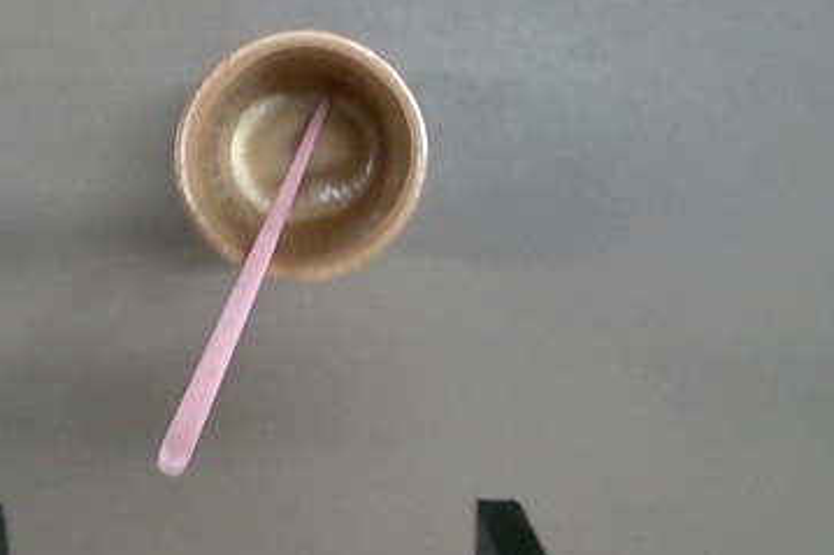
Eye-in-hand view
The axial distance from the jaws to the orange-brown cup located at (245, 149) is 25.2 centimetres.
